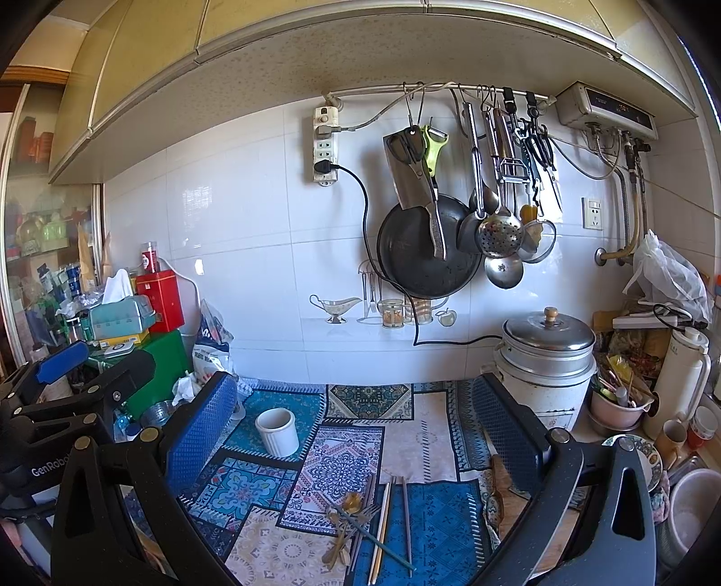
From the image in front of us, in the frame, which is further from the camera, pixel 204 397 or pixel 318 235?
pixel 318 235

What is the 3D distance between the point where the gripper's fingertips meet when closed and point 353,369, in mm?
639

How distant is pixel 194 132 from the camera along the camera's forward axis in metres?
0.628

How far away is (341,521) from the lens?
389 millimetres

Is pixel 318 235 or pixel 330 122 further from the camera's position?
pixel 318 235

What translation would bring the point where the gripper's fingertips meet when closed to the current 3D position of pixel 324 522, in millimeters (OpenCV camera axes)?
(-52, 374, 256)

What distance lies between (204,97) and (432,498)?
984 mm

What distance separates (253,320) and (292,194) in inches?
14.40

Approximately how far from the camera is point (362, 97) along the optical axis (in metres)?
0.556

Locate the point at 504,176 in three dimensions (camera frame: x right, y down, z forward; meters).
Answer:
(0.305, -0.244, 0.461)

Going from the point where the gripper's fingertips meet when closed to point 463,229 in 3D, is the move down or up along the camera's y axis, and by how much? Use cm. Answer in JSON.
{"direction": "up", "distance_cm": 18.1}

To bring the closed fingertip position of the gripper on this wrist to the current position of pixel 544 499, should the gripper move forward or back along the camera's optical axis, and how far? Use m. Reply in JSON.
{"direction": "back", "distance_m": 0.087}

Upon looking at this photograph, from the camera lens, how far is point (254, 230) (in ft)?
2.279

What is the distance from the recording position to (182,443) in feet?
0.215

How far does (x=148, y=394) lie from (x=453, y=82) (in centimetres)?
110.8

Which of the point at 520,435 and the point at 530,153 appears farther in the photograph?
the point at 530,153

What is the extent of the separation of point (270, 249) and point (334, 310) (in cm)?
23.2

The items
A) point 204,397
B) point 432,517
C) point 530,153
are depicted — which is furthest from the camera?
point 530,153

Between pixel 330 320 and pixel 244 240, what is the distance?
1.049 feet

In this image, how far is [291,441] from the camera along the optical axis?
22.41 inches

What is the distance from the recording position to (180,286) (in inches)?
30.60

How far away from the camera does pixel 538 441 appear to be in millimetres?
62

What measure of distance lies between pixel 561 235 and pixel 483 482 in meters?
0.624

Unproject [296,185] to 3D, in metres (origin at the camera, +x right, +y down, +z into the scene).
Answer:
(-0.140, -0.282, 0.648)

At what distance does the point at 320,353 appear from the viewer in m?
0.753

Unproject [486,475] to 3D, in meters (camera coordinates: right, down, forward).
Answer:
(0.278, 0.369, 0.443)

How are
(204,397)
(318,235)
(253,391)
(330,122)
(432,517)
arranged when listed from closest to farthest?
(204,397) → (432,517) → (330,122) → (318,235) → (253,391)
